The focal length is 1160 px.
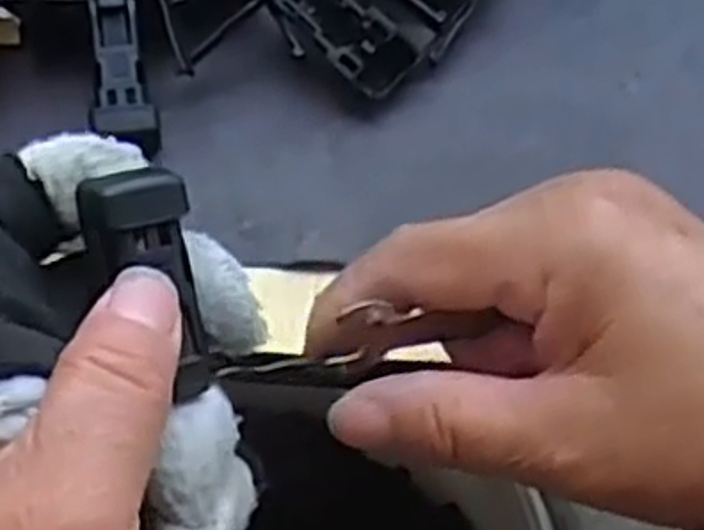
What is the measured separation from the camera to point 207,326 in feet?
0.804

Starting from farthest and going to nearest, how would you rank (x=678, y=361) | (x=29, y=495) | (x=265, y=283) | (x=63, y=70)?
(x=63, y=70), (x=265, y=283), (x=678, y=361), (x=29, y=495)

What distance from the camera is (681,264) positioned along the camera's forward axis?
0.237 meters

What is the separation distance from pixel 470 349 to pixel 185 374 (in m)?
0.071

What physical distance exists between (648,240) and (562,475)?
0.169 feet

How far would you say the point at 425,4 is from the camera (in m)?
0.353

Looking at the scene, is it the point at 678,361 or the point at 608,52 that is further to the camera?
the point at 608,52

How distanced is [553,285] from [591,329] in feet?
0.038

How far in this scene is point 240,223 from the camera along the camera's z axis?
33.3 cm

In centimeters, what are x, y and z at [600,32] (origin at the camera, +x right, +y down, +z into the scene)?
(7.7, -7.2, 36.7)

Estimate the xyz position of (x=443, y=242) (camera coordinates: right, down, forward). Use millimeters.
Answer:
(20, -5, 256)

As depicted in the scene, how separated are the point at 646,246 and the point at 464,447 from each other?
0.057m

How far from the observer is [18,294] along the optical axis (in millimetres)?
232

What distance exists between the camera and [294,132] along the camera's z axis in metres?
0.350

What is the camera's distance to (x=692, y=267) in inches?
9.35

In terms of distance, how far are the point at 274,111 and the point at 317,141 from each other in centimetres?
1.7

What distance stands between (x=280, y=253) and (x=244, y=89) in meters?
0.060

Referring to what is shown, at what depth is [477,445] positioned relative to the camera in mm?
251

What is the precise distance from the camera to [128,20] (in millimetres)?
340

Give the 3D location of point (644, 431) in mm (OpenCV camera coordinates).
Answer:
(59, 33, 235)

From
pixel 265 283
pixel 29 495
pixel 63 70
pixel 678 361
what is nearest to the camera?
pixel 29 495

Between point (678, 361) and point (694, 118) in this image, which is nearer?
point (678, 361)
